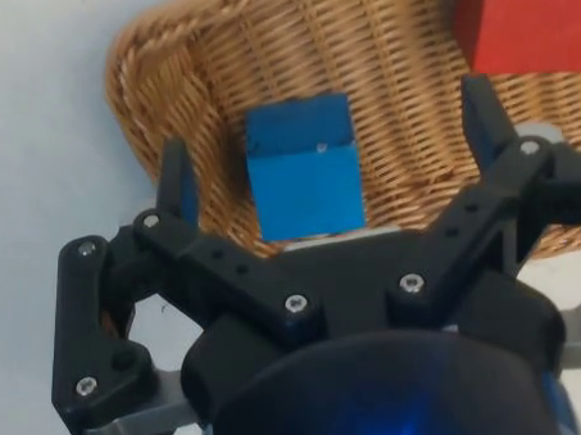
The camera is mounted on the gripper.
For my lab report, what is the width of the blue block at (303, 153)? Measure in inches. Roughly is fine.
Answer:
It's about 2 in across.
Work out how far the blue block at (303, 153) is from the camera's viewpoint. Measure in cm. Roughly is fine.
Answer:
The camera is 35 cm from the blue block at (303, 153).
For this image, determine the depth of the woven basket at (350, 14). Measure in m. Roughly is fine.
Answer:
Estimated at 0.36 m.
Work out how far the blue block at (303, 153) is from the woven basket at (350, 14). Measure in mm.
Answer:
Roughly 71 mm.
